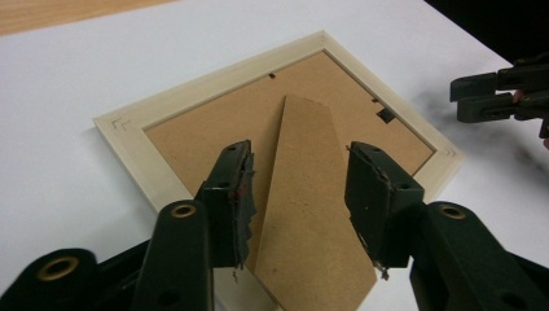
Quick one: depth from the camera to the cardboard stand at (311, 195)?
About 0.168 m
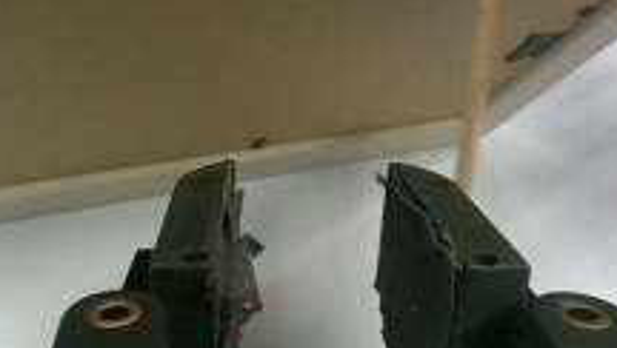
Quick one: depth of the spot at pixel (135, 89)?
About 0.172 m
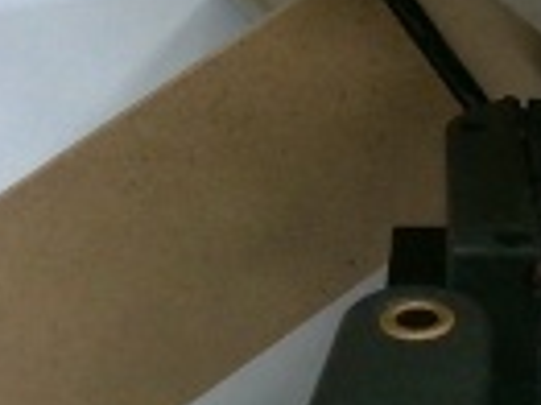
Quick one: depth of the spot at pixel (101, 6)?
About 0.315 m
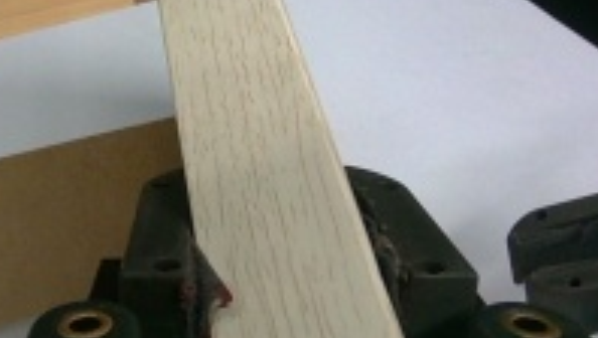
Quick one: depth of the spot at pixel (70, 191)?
About 0.229 m
